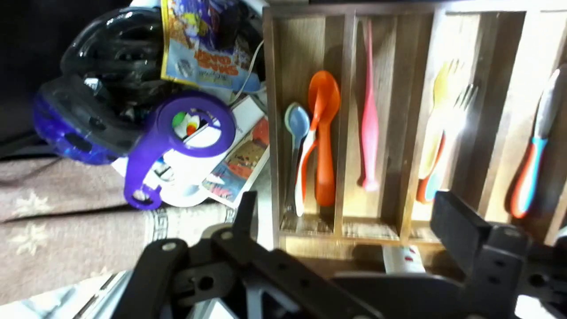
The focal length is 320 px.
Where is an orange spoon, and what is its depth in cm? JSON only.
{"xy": [324, 87], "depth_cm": 32.3}
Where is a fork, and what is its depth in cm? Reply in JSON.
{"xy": [455, 120], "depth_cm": 32.4}
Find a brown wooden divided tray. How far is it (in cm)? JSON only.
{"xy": [502, 36], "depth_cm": 28.4}
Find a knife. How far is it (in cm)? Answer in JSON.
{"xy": [550, 102], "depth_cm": 31.2}
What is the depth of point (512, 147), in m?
0.334
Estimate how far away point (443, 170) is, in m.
0.344
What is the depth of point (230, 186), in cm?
89.7
